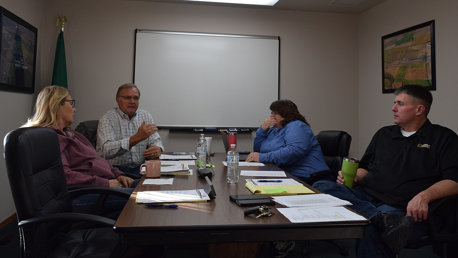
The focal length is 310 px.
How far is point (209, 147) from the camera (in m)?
2.855
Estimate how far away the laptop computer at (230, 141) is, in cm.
280.5
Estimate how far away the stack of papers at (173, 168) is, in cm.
201.6
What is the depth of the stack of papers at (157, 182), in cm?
168.5
